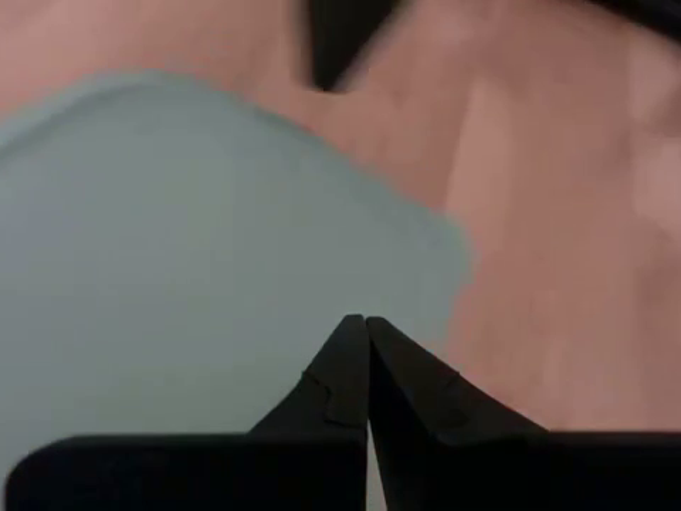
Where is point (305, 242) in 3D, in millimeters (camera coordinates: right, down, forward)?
(-18, -7, 241)

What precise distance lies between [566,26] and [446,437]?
48.0 centimetres

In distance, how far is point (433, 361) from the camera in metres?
0.081

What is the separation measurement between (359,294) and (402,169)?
0.303 ft

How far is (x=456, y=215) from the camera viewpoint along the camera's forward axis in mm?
278

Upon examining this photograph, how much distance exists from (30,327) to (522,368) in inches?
9.11

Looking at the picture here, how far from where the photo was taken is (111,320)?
0.641 feet

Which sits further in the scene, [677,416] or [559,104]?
[559,104]

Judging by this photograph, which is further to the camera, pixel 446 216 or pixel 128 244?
pixel 446 216

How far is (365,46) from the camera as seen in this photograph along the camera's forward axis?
152mm

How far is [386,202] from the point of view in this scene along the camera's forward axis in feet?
0.879

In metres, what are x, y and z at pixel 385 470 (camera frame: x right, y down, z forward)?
(0.008, 0.040, 0.085)

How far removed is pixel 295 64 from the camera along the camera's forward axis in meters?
0.305

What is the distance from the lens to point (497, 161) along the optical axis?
1.023ft

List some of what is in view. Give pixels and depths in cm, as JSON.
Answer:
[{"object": "blue lid", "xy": [141, 270], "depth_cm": 20.9}]

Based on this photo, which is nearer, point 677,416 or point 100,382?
point 100,382

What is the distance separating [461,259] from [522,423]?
207mm

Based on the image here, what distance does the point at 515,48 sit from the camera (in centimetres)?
38.5
